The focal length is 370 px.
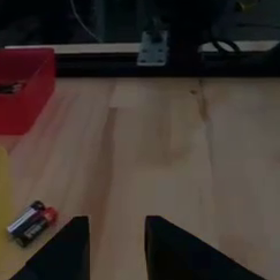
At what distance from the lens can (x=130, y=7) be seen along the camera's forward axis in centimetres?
333.5

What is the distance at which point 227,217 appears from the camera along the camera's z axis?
15.14 inches

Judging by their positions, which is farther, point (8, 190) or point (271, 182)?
point (271, 182)

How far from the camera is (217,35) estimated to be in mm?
679

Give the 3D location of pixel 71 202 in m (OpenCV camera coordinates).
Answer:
(-0.075, 0.068, 0.399)

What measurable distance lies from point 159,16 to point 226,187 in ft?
1.149

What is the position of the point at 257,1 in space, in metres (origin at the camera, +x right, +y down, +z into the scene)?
(1.063, -1.273, 3.738)

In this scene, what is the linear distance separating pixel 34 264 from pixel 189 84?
1.984 ft

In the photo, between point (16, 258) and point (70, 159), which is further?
point (70, 159)

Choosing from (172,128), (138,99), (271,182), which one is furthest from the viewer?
(138,99)

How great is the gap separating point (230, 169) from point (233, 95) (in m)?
0.204

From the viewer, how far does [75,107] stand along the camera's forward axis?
1.938 feet

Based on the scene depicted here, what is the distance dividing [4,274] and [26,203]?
98mm

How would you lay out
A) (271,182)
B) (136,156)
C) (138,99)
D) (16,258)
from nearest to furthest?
(16,258) → (271,182) → (136,156) → (138,99)

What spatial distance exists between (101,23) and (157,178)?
2796mm

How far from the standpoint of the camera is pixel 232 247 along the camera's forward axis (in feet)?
1.154

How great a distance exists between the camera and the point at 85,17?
3.184 meters

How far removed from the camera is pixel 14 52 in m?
0.641

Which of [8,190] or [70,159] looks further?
[70,159]

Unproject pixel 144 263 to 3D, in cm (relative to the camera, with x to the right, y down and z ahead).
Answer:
(0.4, 11.1, 33.2)

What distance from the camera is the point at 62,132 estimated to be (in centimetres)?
52.5

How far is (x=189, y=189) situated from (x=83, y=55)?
42.9cm

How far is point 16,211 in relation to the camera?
0.385 m
